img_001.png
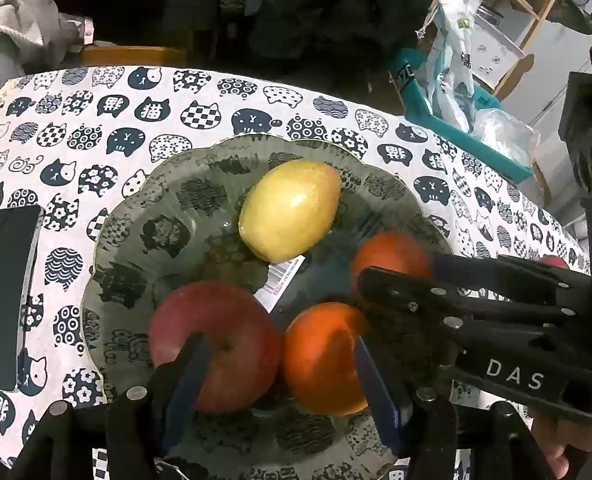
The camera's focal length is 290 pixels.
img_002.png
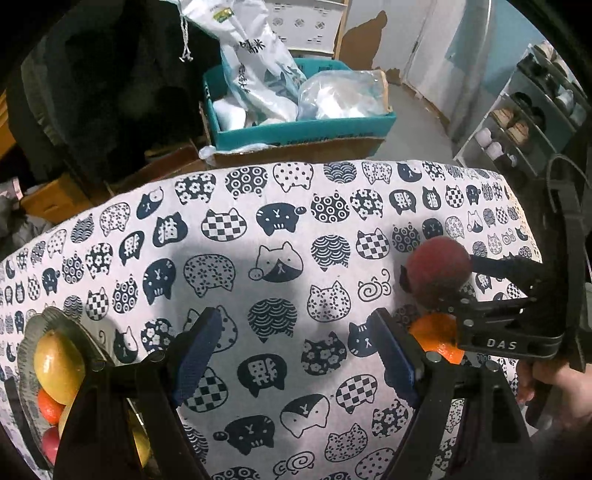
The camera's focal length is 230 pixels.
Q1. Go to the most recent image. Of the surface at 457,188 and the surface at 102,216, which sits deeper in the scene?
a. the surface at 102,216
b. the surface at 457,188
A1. b.

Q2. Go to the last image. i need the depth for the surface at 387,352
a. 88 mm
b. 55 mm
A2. a.

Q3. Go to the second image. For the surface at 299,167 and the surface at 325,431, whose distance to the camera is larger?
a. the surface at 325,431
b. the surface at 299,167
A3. b.

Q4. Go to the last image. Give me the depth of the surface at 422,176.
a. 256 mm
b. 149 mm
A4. a.

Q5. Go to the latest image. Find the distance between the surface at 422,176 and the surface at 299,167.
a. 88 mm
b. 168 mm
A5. b.

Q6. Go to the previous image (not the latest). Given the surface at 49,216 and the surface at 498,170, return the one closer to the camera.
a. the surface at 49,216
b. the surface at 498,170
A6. a.

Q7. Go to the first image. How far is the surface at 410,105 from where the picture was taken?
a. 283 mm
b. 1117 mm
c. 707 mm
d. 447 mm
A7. d.

